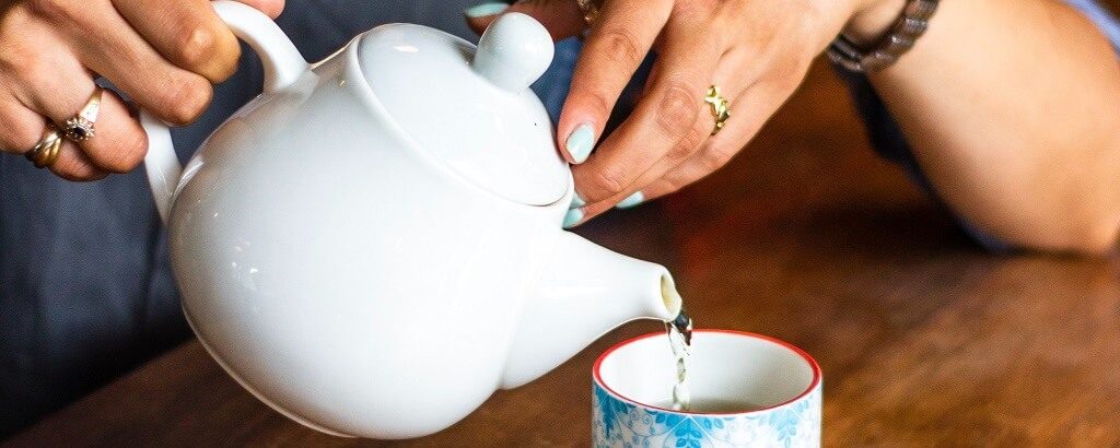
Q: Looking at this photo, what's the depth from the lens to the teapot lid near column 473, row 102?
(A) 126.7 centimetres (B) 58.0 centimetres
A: (B) 58.0 centimetres
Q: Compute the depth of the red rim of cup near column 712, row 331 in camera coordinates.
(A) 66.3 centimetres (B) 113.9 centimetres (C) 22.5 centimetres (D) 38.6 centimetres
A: (A) 66.3 centimetres
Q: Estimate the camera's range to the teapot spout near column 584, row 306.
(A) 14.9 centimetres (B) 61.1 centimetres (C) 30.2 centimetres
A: (B) 61.1 centimetres
